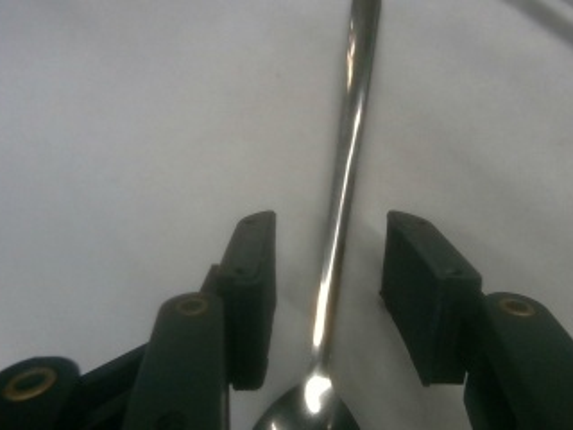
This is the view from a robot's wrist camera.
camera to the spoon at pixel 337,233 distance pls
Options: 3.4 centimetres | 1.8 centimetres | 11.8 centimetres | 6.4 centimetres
11.8 centimetres
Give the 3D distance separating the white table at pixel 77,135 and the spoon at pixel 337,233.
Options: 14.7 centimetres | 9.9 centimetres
9.9 centimetres
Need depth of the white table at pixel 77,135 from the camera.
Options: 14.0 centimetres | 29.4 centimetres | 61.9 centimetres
14.0 centimetres
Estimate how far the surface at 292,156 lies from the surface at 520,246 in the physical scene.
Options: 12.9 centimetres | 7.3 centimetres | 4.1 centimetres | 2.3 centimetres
7.3 centimetres
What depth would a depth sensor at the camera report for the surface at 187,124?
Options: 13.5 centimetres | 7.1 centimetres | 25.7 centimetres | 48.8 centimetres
13.5 centimetres
